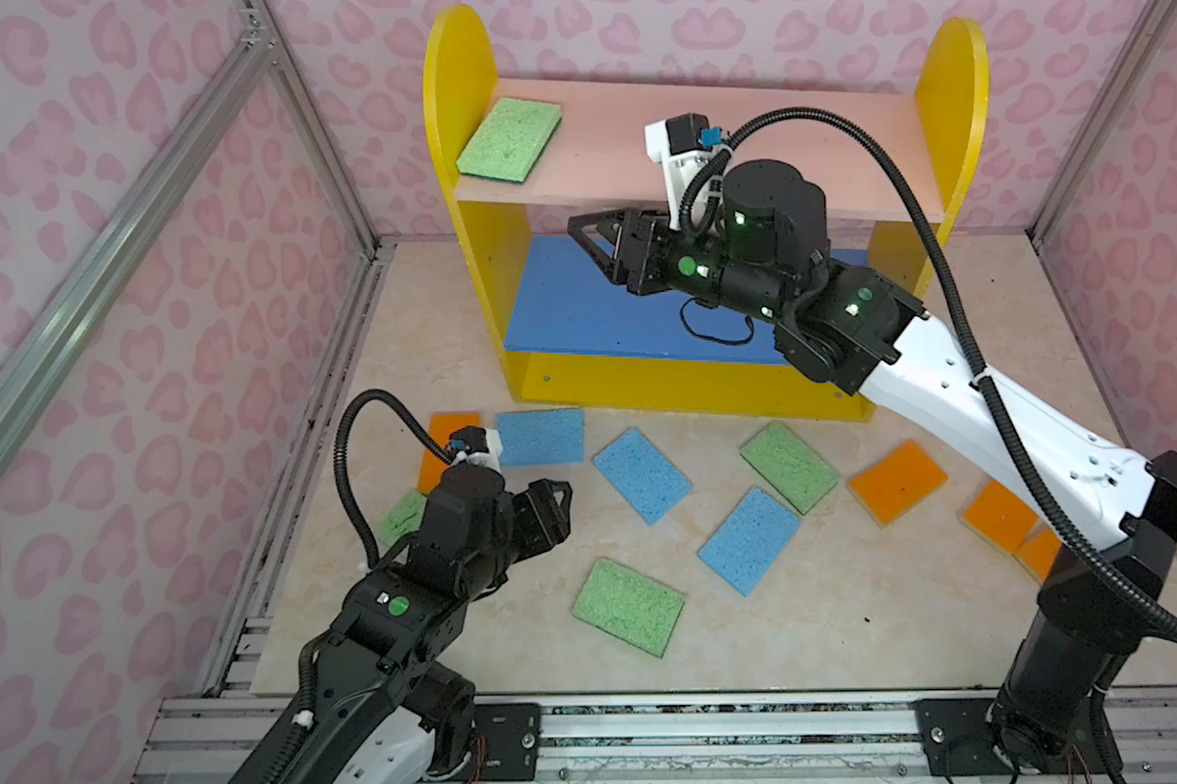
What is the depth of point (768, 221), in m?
0.476
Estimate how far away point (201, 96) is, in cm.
83.9
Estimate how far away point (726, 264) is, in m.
0.543
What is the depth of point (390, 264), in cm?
120.4
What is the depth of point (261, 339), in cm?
97.9
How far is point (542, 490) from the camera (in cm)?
73.1
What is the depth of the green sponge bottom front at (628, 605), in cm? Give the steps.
Edge pixels: (581, 582), (674, 628)
Physical size ≈ 12.2 cm
Apparent size = sqrt((674 - 581)^2 + (628 - 582)^2) = 104 px
Focal length ≈ 700 px
Depth = focal length * physical size / apparent size = 700 * 12.2 / 104 = 82.1 cm
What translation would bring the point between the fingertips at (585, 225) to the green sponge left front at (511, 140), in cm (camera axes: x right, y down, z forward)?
-8.6, -9.7, 9.0
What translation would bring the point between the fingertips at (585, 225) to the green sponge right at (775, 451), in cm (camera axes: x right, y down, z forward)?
22.0, 27.3, 31.0
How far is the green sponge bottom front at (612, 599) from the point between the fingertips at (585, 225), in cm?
46.3
